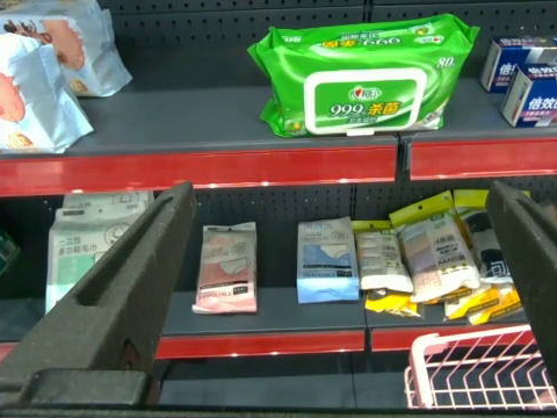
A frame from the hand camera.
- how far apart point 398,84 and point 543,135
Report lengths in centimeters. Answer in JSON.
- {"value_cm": 17.6}
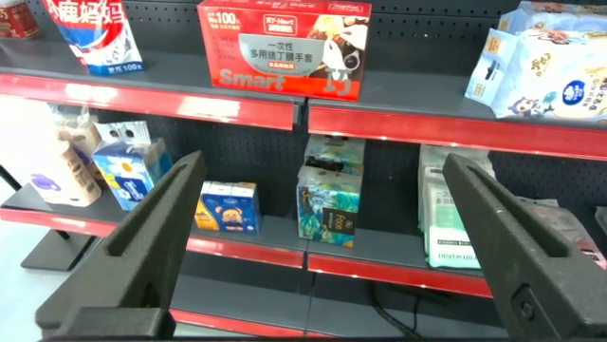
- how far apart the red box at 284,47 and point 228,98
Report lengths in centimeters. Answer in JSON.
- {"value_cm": 11.4}
